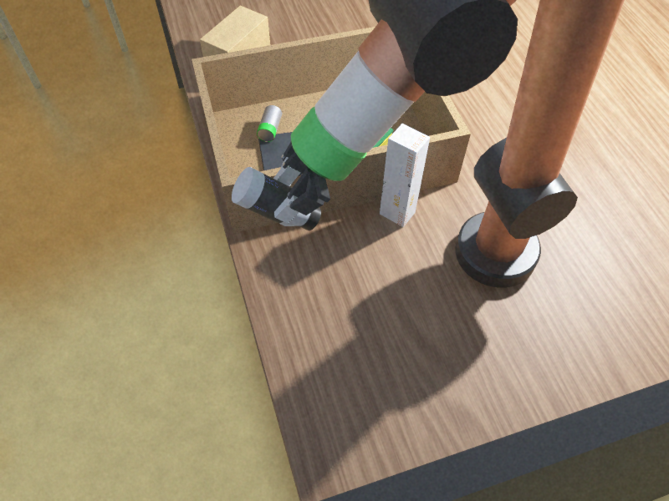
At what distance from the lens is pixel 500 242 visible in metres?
0.883

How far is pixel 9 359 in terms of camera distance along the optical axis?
1753 millimetres

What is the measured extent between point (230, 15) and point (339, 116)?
27.47 inches

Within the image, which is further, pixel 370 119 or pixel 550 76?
pixel 550 76

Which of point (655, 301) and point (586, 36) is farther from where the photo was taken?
point (655, 301)

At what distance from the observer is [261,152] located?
1.076m

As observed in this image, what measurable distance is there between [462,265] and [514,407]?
0.760 ft

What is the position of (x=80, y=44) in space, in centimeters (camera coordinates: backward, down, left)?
(-254.1, -87.4, 107.6)

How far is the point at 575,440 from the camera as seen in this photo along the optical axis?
1.015 feet

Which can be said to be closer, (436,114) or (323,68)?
(436,114)

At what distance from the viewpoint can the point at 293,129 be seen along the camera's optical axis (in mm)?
1120

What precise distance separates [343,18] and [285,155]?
0.753 metres

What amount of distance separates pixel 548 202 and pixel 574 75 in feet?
0.667

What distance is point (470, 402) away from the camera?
0.835 meters

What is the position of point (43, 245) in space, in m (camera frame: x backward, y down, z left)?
(-1.974, -0.015, 0.957)

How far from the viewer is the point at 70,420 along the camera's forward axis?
1.655 m

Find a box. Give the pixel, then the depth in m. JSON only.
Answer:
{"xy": [403, 174], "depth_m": 0.900}

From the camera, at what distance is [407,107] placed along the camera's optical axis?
57.8cm

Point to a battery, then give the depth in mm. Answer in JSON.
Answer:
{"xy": [269, 123], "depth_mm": 1071}
